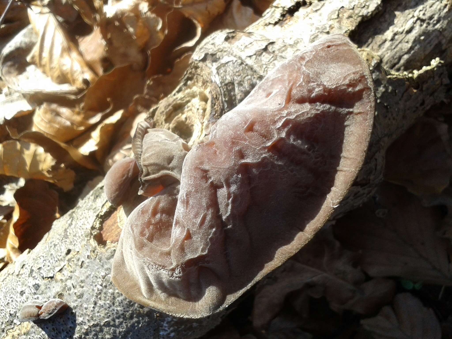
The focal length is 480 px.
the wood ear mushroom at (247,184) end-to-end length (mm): 83
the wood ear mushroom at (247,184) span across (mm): 49
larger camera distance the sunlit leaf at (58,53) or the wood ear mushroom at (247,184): sunlit leaf
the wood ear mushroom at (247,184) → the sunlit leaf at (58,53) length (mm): 129
